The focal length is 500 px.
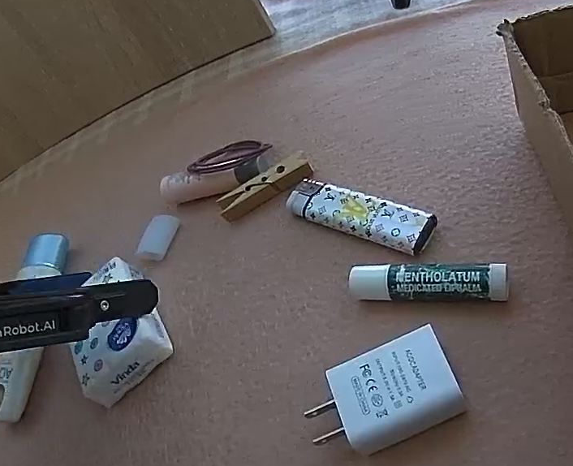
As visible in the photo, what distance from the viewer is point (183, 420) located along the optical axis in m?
0.237

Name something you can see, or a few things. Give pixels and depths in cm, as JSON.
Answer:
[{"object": "white charger plug", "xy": [395, 390], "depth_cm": 17.6}]

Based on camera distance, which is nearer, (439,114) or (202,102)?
(439,114)

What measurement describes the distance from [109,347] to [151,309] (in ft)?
0.112

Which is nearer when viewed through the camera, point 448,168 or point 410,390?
point 410,390

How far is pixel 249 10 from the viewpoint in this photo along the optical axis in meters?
0.404

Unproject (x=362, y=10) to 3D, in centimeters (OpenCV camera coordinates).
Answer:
(6.1, -18.9, 38.7)

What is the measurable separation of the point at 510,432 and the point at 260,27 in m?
0.372

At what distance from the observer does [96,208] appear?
15.28 inches

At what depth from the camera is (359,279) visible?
8.72 inches

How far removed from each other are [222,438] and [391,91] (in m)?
0.227

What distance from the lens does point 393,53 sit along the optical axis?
12.93 inches

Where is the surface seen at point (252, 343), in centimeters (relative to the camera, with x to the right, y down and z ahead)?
(-1.7, 5.4, 24.4)

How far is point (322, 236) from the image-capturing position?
10.35 inches

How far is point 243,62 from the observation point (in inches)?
16.41

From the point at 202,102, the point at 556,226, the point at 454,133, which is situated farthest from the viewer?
the point at 202,102

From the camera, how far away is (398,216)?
0.772 ft

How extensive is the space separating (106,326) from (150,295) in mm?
37
